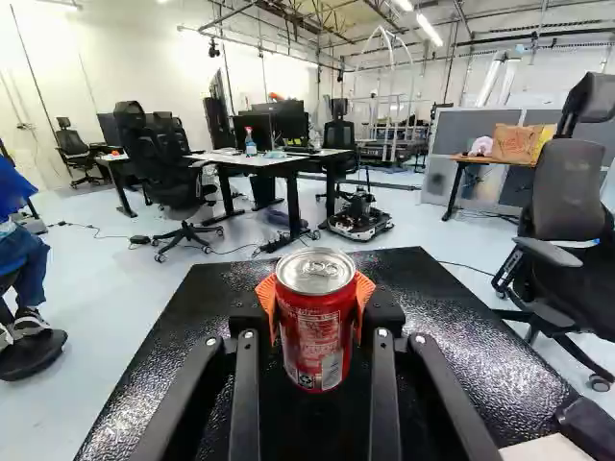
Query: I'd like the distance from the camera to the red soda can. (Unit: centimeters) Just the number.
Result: 15
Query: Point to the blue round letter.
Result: No blue round letter visible.
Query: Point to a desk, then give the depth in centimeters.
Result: (288, 163), 185 centimetres
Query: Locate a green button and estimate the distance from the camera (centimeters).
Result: Green button not visible.
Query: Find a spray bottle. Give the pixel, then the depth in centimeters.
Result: (251, 143), 199 centimetres
